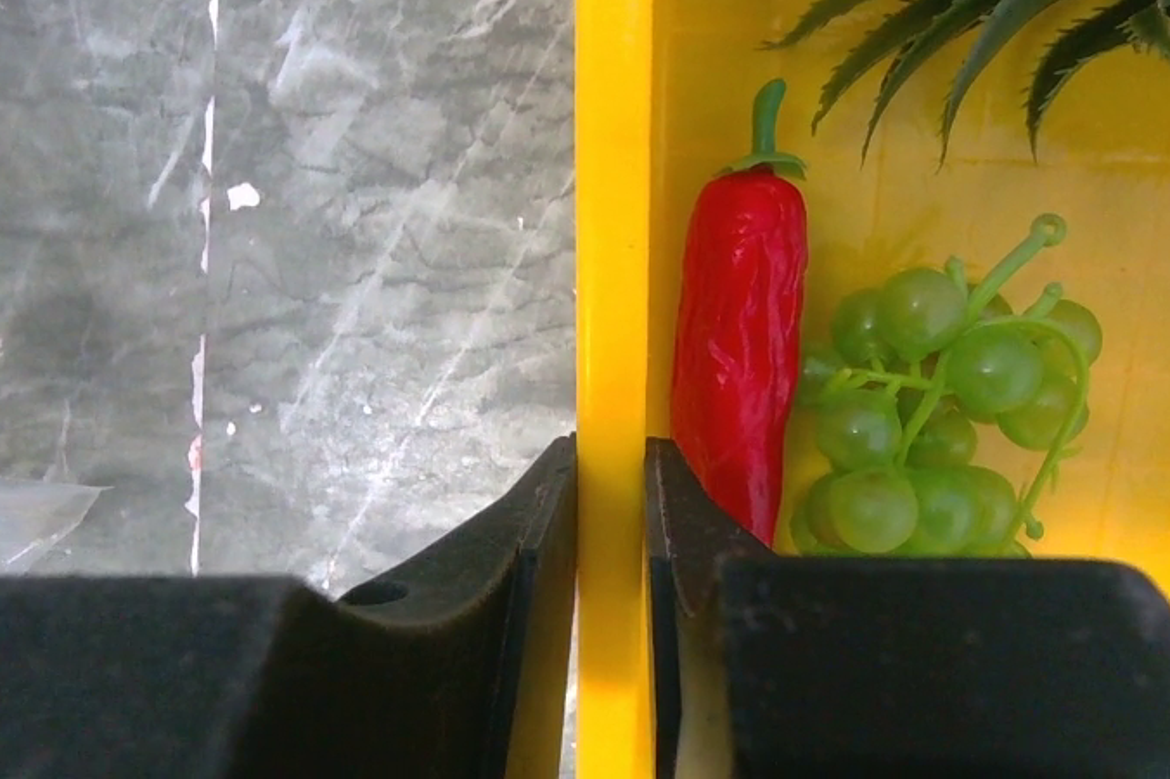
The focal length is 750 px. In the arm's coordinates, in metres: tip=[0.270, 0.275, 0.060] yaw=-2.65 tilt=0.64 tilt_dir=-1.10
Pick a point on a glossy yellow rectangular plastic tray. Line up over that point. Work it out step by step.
Glossy yellow rectangular plastic tray: at (611, 206)
Where the gripper would land: (616, 454)
Gap right in the image ≈ 0.000 m
Gap up in the image ≈ 0.049 m
Image right, in the arm's axes = (cos(yaw), sin(yaw)) = (cos(-2.65), sin(-2.65)) = (-0.882, -0.472)
Image up, in the arm's axes = (-sin(yaw), cos(yaw)) = (0.472, -0.882)
Move = gap right × image right + gap up × image up = 0.000 × (-0.882, -0.472) + 0.049 × (0.472, -0.882) = (0.023, -0.043) m
New position = tip + move = (0.270, 0.275) + (0.023, -0.043) = (0.293, 0.232) m
Distance to move = √(0.023² + (-0.043)²) = 0.049 m
Lined up before the move (within 0.02 m)? 0.049 ≥ 0.02, so no
